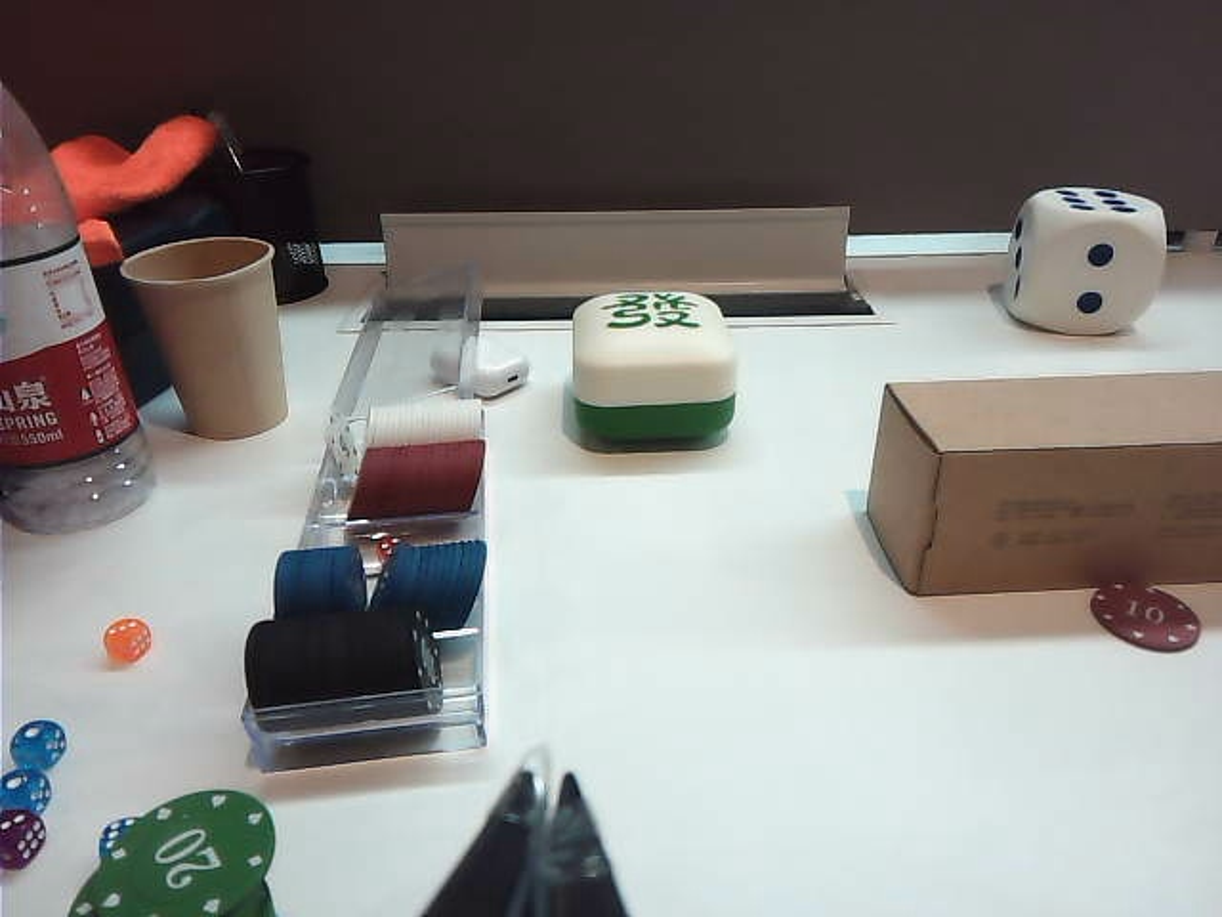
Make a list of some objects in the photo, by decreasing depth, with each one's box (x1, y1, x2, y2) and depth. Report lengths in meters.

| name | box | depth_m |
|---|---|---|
| clear plastic chip tray | [242, 267, 487, 772] | 0.586 |
| large white die | [1002, 187, 1167, 334] | 0.565 |
| brown paper cup | [120, 237, 288, 439] | 0.435 |
| clear plastic bottle | [0, 84, 155, 533] | 0.384 |
| dark red poker chip | [348, 439, 485, 520] | 0.377 |
| dark red poker chip | [1090, 585, 1201, 651] | 0.340 |
| brown cardboard box | [867, 373, 1222, 594] | 0.334 |
| small orange die | [103, 617, 151, 663] | 0.325 |
| blue poker chip | [273, 544, 367, 619] | 0.306 |
| small blue die | [10, 720, 67, 770] | 0.282 |
| small blue die | [0, 768, 52, 814] | 0.265 |
| green poker chip | [69, 789, 275, 917] | 0.198 |

